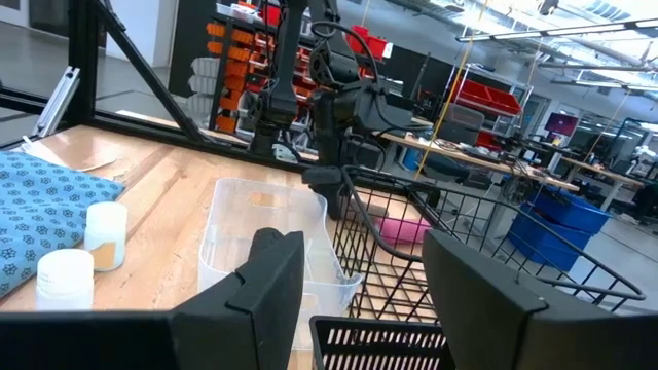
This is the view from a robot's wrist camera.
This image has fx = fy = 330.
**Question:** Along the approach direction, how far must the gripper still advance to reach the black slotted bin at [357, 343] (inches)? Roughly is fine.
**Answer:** 5 inches.

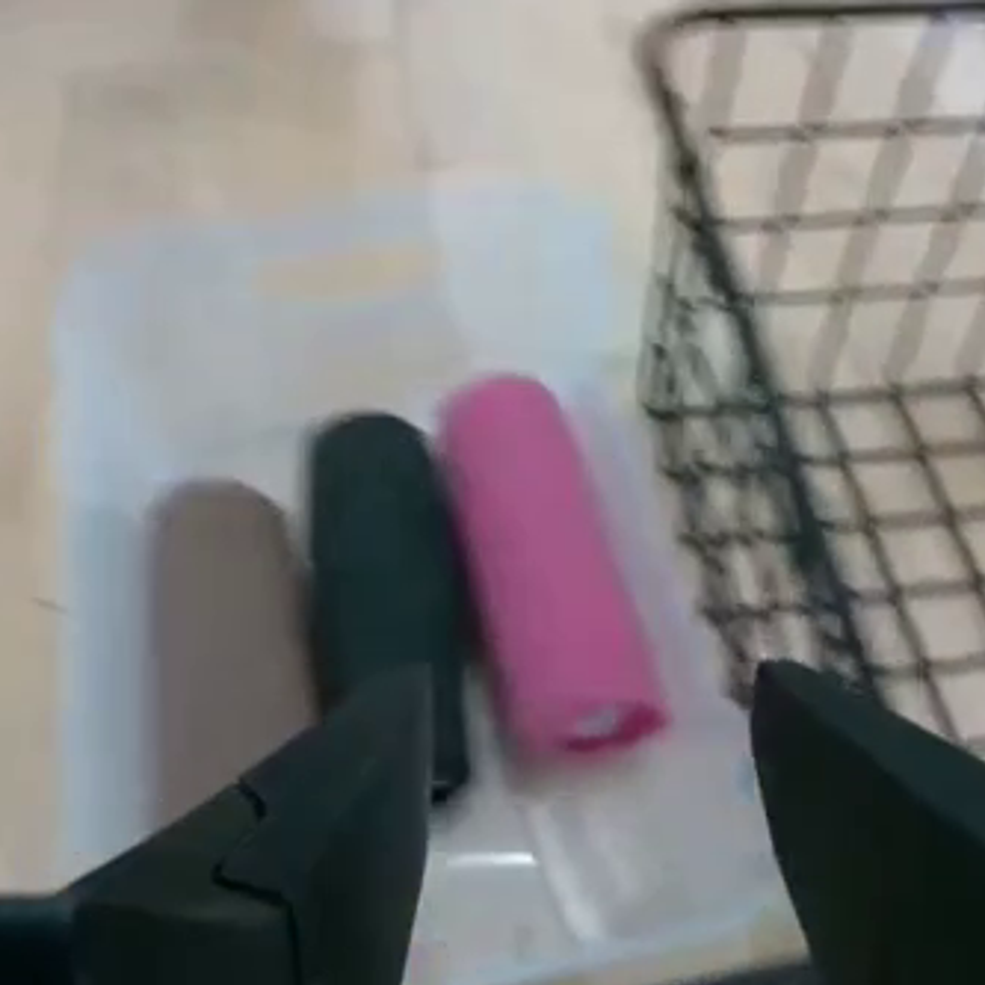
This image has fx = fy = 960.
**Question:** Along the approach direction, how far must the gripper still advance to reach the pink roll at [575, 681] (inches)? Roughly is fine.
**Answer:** 4 inches.

